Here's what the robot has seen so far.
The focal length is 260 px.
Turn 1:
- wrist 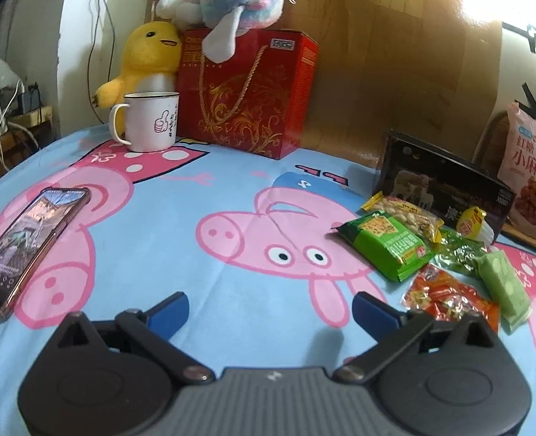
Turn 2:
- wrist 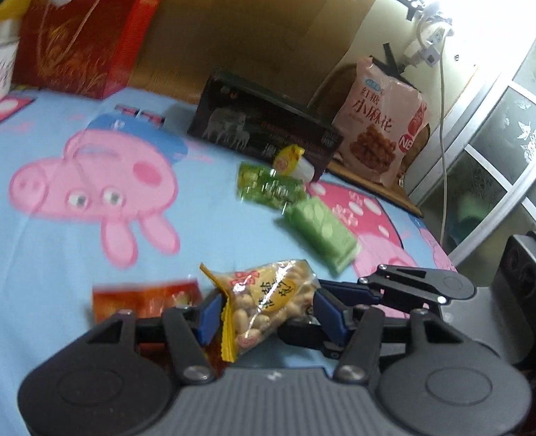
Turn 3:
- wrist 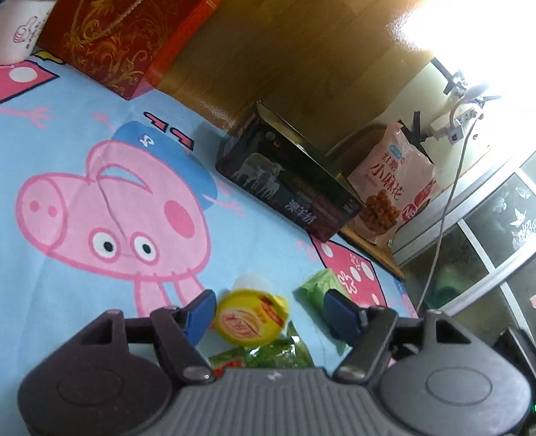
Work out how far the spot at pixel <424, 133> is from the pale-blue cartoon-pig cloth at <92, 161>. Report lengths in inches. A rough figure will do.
25 inches
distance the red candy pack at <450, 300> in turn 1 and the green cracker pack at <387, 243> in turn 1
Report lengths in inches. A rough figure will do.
3 inches
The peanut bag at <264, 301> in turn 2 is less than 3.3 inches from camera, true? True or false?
false
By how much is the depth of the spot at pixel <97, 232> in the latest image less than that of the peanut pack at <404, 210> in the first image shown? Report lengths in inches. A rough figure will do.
4 inches
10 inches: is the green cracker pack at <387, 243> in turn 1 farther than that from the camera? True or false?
false
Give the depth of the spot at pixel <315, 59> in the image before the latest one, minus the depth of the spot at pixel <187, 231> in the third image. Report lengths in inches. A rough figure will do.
9 inches
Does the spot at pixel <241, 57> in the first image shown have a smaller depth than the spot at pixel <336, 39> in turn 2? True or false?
true
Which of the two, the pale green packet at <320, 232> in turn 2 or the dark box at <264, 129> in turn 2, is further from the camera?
the dark box
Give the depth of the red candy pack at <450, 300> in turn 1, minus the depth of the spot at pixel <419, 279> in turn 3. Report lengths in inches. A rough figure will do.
-21 inches
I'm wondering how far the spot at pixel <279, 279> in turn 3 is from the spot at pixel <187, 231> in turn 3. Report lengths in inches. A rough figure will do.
4 inches
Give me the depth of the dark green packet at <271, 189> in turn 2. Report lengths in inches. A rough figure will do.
11 inches
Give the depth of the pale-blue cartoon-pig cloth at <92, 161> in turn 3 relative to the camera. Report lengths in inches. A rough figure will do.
7 inches
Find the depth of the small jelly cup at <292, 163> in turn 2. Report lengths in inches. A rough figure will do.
13 inches
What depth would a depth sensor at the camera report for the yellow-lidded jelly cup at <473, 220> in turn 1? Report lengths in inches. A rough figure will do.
10 inches
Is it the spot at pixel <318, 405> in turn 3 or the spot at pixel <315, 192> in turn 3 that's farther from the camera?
the spot at pixel <315, 192> in turn 3
